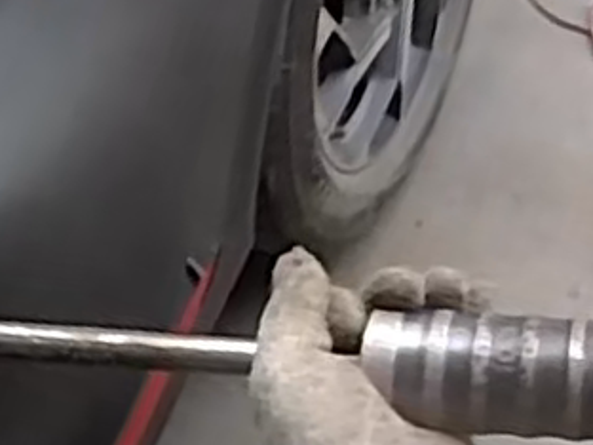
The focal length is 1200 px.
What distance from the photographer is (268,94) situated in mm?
1170

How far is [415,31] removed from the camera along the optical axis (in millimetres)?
1620

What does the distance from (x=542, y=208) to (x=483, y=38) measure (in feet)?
1.076

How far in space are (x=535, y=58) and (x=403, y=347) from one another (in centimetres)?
138.2

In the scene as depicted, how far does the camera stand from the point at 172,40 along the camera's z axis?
849mm

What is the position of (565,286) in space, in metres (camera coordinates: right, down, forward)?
(0.357, 0.087, 1.587)

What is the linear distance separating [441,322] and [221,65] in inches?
26.75

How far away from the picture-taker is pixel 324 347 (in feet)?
1.578

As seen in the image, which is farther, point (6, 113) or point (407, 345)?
point (6, 113)

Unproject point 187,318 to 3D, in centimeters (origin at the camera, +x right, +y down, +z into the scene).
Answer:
(-9.7, 8.7, 116.6)

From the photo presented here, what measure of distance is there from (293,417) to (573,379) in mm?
107

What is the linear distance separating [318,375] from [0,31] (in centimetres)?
33.5

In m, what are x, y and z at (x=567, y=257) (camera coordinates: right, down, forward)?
(0.364, 0.050, 1.602)

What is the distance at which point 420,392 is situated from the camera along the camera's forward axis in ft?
1.570

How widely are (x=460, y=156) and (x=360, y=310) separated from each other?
1171 millimetres

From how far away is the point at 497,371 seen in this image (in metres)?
0.464

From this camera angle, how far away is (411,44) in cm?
164.8

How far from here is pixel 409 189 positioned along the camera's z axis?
64.74 inches

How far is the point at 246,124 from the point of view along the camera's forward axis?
1172 mm
